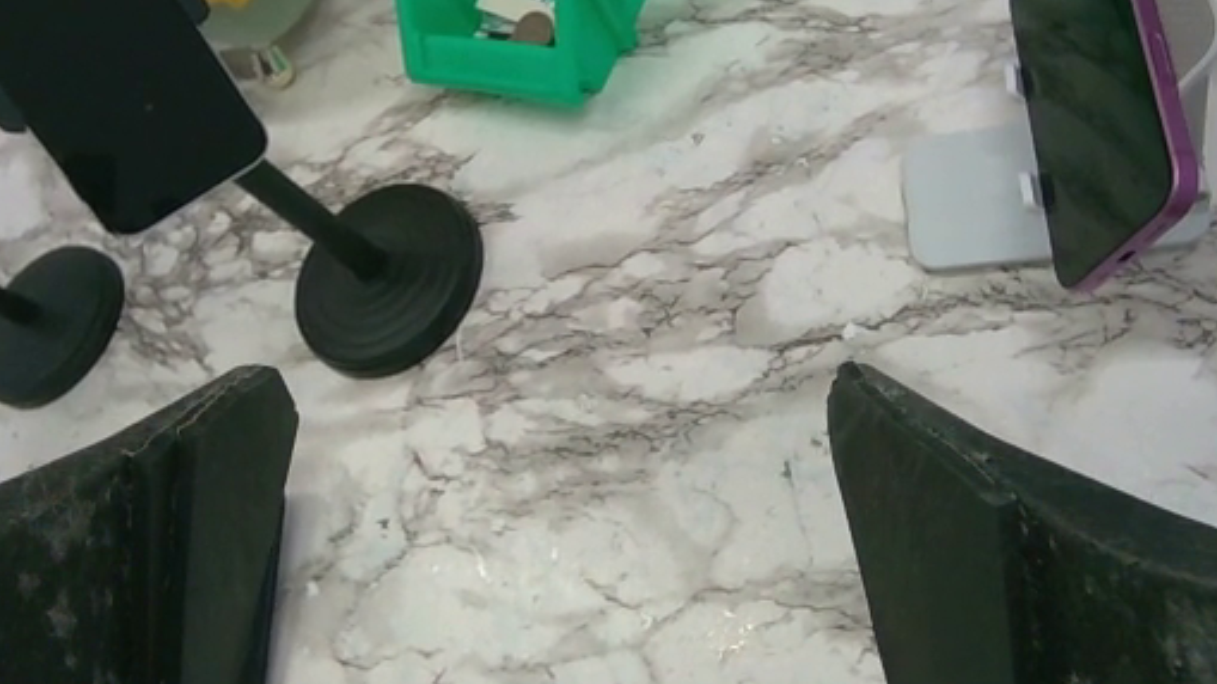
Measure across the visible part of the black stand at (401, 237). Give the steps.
Real size: about 10.4 cm
Endpoints: (300, 280), (468, 210)
Size in the image = sqrt((468 - 300)^2 + (280 - 210)^2) = 182 px
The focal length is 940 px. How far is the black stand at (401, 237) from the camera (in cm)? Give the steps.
Distance = focal length * real size / size in the image = 940 * 10.4 / 182 = 53.7 cm
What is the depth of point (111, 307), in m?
0.591
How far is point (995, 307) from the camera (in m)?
0.379
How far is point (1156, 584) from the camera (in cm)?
6.4
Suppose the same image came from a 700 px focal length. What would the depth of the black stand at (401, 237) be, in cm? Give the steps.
Distance = focal length * real size / size in the image = 700 * 10.4 / 182 = 40.0 cm
